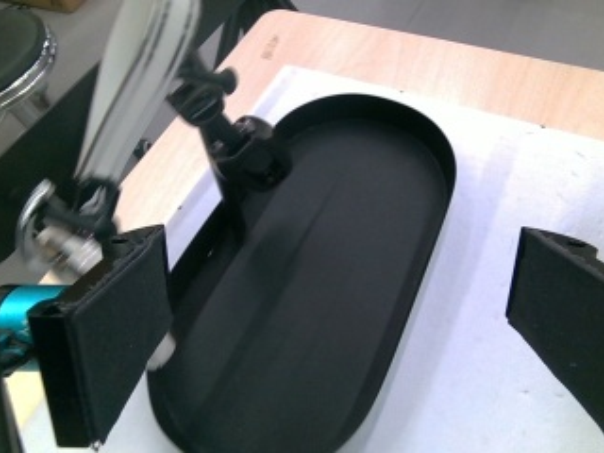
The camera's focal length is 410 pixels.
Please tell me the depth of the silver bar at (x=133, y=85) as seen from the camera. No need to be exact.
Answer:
The silver bar at (x=133, y=85) sits about 13 centimeters away.
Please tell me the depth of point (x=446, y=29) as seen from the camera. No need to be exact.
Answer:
Point (x=446, y=29) sits about 145 centimeters away.
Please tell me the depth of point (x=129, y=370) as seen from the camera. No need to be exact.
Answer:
Point (x=129, y=370) sits about 8 centimeters away.
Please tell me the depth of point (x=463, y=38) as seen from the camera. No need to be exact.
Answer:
Point (x=463, y=38) sits about 141 centimeters away.
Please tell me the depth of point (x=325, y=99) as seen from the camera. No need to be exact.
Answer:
Point (x=325, y=99) sits about 36 centimeters away.
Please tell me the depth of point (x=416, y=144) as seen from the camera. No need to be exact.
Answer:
Point (x=416, y=144) sits about 35 centimeters away.
